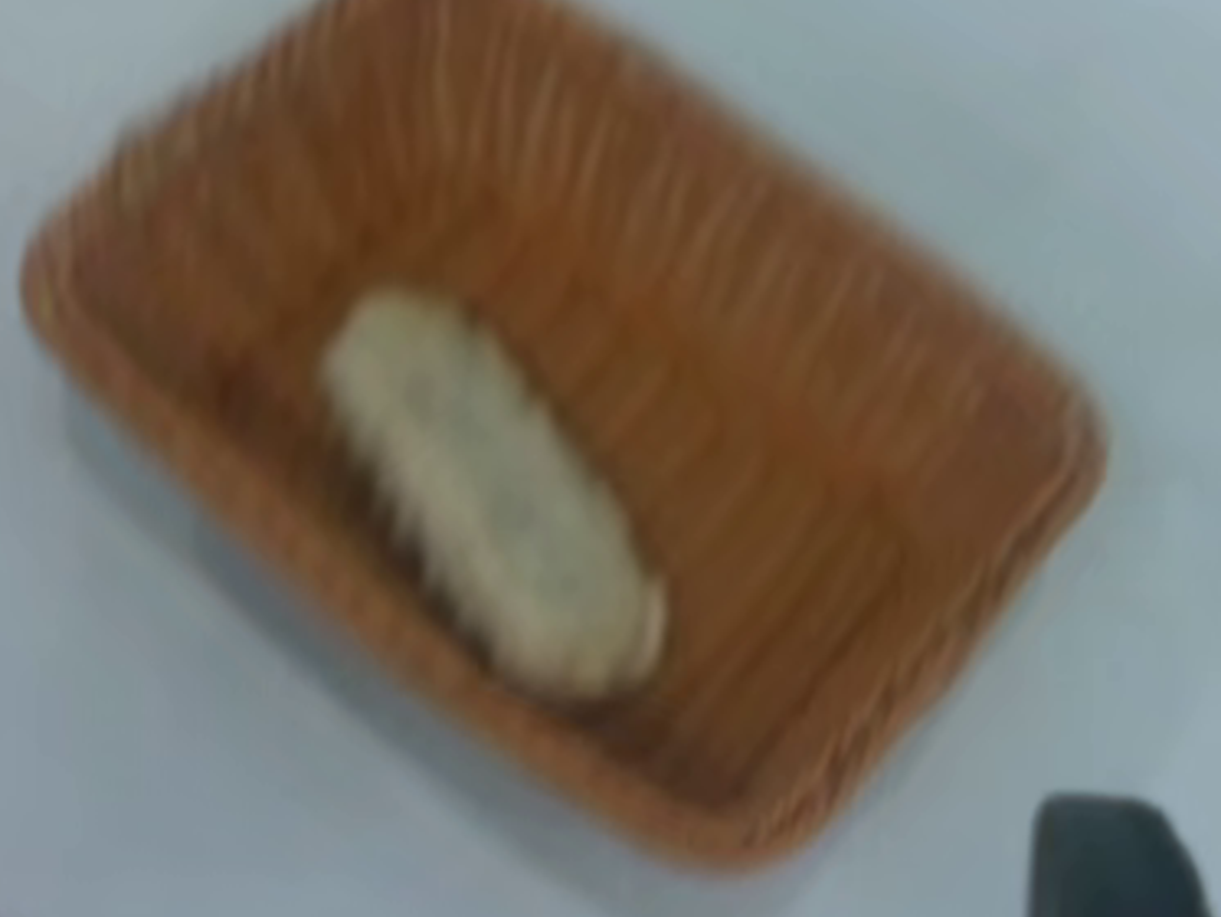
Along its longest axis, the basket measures three hundred six millimetres.
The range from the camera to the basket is six hundred eighty millimetres.
